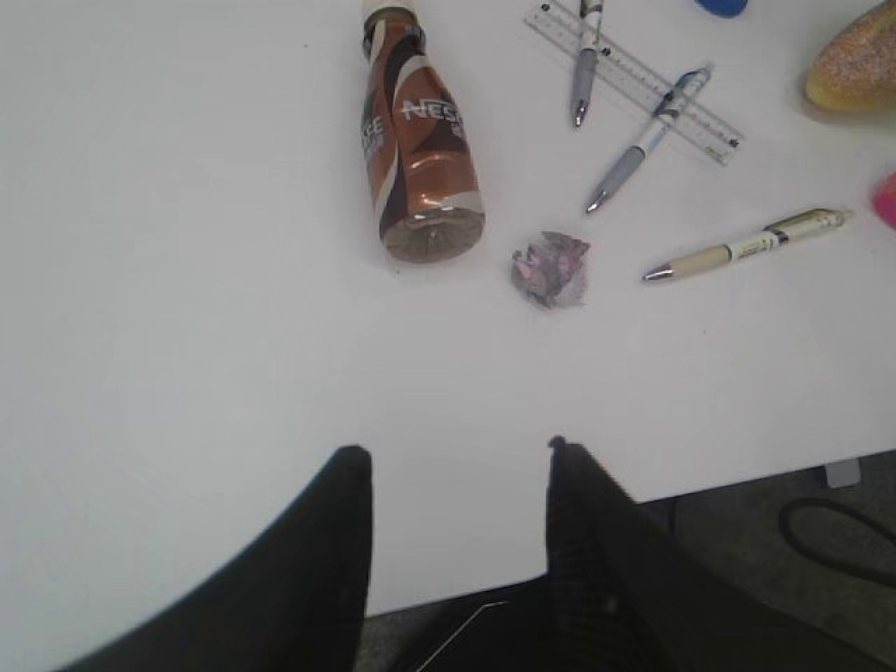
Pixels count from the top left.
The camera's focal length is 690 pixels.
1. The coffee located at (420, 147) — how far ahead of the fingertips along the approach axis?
About 25.5 centimeters.
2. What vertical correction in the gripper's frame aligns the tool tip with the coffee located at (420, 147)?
Up 2.5 centimeters.
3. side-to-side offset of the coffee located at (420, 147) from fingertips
Left 1.8 centimeters.
